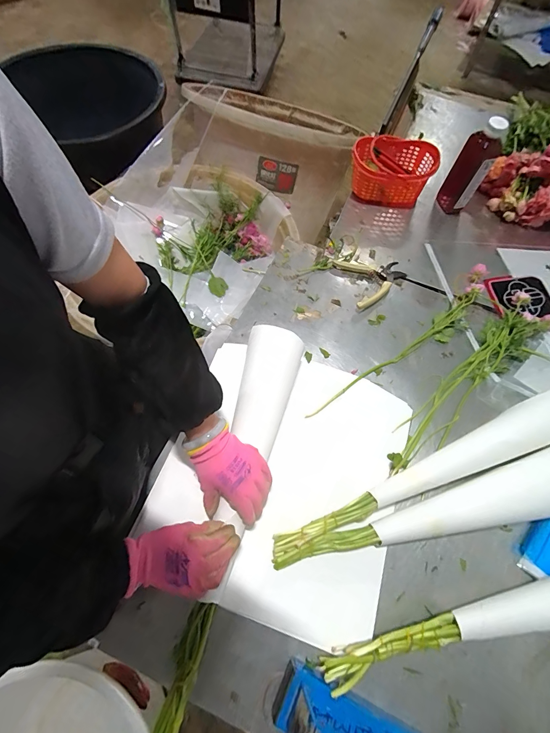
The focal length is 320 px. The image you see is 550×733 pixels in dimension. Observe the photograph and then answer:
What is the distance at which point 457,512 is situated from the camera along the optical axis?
490 mm

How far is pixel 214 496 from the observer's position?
46.9 centimetres

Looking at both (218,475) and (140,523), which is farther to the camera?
(140,523)

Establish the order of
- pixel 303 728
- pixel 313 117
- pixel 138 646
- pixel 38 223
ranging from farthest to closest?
pixel 313 117
pixel 138 646
pixel 303 728
pixel 38 223

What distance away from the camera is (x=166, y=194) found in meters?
1.204

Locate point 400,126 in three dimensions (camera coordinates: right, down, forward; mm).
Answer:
(413, -792, 1042)

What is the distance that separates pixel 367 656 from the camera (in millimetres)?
420

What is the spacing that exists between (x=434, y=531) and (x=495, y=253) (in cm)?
64.5

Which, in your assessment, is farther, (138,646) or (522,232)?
(522,232)

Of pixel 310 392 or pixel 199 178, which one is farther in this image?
pixel 199 178

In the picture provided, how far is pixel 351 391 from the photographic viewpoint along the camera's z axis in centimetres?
59.6

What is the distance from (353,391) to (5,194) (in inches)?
20.71

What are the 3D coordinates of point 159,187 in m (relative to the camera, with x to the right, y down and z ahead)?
(-0.426, -0.661, 1.189)

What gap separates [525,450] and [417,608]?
29.2 centimetres

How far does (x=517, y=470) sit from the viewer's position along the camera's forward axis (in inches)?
19.79

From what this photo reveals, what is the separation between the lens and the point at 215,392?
17.43 inches

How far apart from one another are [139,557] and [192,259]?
1059mm

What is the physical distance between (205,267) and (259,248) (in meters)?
0.222

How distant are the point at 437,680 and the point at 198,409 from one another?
1.630 ft

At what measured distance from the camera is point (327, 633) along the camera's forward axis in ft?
1.516

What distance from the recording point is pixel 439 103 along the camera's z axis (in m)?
0.971

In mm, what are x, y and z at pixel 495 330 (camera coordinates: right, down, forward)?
(434, -72, 626)

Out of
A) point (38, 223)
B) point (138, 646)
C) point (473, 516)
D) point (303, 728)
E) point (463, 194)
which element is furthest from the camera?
point (463, 194)
